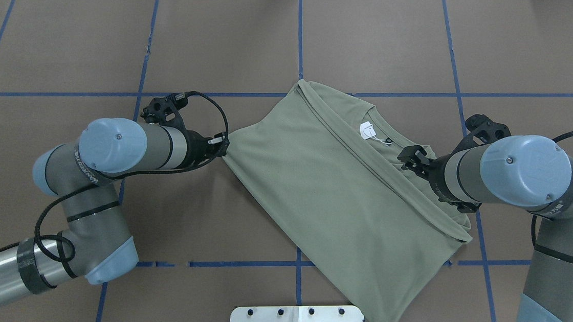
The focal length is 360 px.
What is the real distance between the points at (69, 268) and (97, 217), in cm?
7.6
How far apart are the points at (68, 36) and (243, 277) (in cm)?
77.9
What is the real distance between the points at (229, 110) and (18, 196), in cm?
50.0
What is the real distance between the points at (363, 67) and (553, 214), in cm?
60.4
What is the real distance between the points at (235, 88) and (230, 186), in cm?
25.0
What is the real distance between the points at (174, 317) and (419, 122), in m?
0.690
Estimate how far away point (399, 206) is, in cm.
79.5
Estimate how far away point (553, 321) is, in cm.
39.2
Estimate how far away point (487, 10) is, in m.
0.994
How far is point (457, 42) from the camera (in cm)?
95.9
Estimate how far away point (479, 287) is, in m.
0.742
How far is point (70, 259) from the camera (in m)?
0.509
